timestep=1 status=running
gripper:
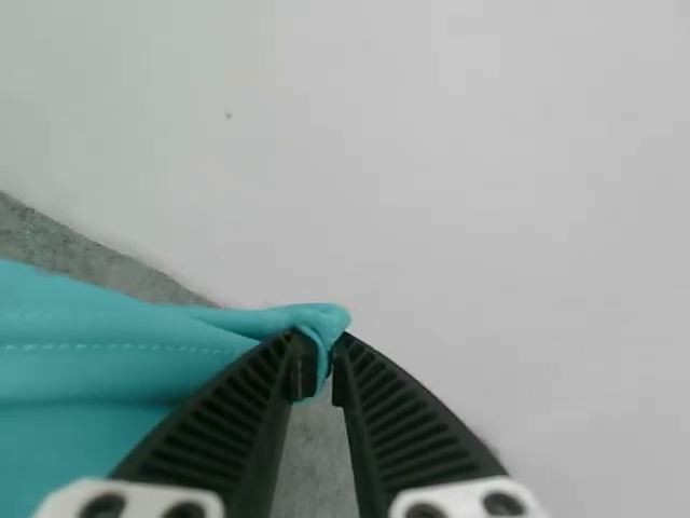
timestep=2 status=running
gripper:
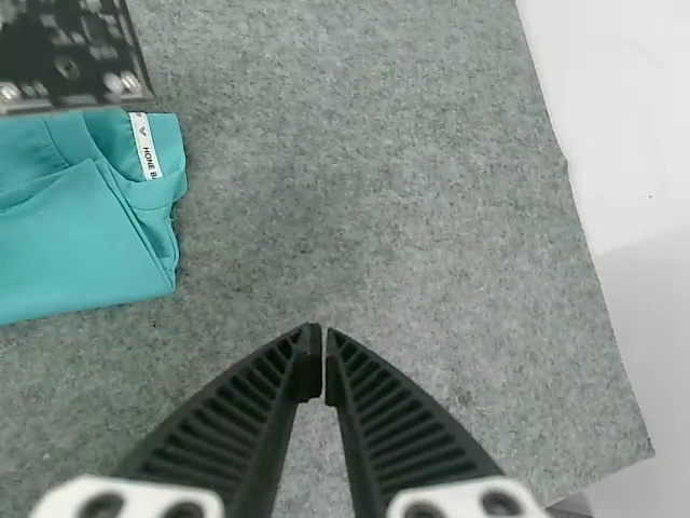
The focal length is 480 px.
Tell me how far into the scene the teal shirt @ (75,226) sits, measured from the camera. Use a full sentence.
In this image, the depth of the teal shirt @ (75,226) is roughly 28.2 centimeters.
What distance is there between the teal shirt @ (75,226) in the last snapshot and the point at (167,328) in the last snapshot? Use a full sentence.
The real-world distance between the teal shirt @ (75,226) in the last snapshot and the point at (167,328) in the last snapshot is approximately 7.9 centimeters.
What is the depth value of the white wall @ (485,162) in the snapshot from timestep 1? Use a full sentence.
In camera coordinates, the white wall @ (485,162) in the snapshot from timestep 1 has a depth of 32.7 centimeters.
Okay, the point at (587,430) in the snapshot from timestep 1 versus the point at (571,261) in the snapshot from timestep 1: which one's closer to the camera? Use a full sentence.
In the depth comparison of the point at (587,430) in the snapshot from timestep 1 and the point at (571,261) in the snapshot from timestep 1, the closer one is the point at (571,261) in the snapshot from timestep 1.
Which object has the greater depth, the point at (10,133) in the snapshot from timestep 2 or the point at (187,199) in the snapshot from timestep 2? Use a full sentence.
Of the point at (10,133) in the snapshot from timestep 2 and the point at (187,199) in the snapshot from timestep 2, the more distant from the viewpoint is the point at (187,199) in the snapshot from timestep 2.
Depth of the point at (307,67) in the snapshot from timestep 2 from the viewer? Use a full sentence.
The point at (307,67) in the snapshot from timestep 2 is at a depth of 39.8 centimeters.
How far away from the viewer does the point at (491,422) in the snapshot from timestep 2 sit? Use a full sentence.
In camera coordinates, the point at (491,422) in the snapshot from timestep 2 has a depth of 39.6 centimeters.
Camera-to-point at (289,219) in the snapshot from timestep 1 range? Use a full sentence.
Measured from the camera, the point at (289,219) in the snapshot from timestep 1 is 34.7 centimeters away.
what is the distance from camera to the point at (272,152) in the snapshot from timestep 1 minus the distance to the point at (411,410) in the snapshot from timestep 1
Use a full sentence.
Along the viewing axis, the point at (272,152) in the snapshot from timestep 1 lies beyond the point at (411,410) in the snapshot from timestep 1 by 22.0 centimeters.
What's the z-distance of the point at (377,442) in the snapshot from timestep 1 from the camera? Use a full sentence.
The photo places the point at (377,442) in the snapshot from timestep 1 at a depth of 9.1 centimeters.
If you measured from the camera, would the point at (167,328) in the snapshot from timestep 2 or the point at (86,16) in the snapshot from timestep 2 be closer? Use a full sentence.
Weighing the point at (167,328) in the snapshot from timestep 2 against the point at (86,16) in the snapshot from timestep 2 for camera distance, the nearer is the point at (86,16) in the snapshot from timestep 2.
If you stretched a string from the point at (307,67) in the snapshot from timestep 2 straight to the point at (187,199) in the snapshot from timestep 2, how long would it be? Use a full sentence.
The distance of the point at (307,67) in the snapshot from timestep 2 from the point at (187,199) in the snapshot from timestep 2 is about 15.4 centimeters.
